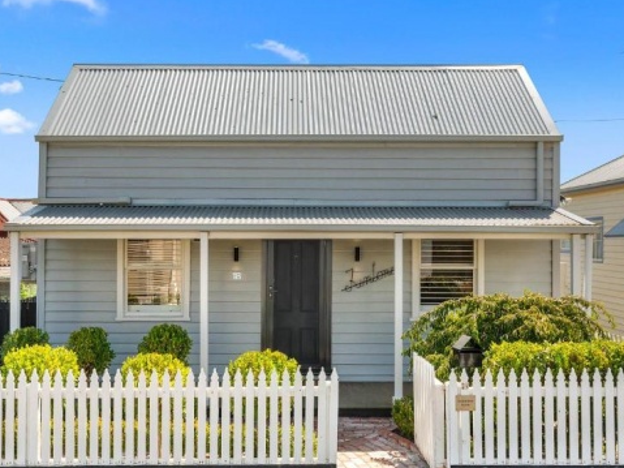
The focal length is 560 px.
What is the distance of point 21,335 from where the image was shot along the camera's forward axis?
25.2 feet

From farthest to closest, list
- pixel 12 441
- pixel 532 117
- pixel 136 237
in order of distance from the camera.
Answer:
pixel 532 117
pixel 136 237
pixel 12 441

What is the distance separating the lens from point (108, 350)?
8.11m

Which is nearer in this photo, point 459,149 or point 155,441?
point 155,441

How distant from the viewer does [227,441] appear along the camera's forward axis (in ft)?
16.9

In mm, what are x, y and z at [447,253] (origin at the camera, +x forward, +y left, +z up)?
(9209, -2184, -317)

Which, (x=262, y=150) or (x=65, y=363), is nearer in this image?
(x=65, y=363)

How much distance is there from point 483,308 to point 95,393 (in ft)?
14.5

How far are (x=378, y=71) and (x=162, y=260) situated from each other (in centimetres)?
597

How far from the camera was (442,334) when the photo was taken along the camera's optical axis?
676 cm

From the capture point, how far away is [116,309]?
351 inches

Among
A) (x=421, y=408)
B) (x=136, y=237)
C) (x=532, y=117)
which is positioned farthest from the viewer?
(x=532, y=117)

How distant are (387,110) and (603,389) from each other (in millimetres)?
6248

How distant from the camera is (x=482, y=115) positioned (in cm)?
1002

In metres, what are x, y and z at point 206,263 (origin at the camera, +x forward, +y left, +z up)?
(7.87, 1.49, -0.42)

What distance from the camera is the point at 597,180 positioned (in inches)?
554

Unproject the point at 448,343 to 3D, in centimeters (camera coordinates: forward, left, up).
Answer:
(671, -161, -129)

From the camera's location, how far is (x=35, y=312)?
9673 mm

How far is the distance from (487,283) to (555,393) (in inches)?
156

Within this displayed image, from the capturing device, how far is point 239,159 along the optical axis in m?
9.39

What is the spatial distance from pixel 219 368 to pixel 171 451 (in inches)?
138

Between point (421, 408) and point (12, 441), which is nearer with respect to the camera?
point (12, 441)

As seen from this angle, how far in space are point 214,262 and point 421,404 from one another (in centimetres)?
422
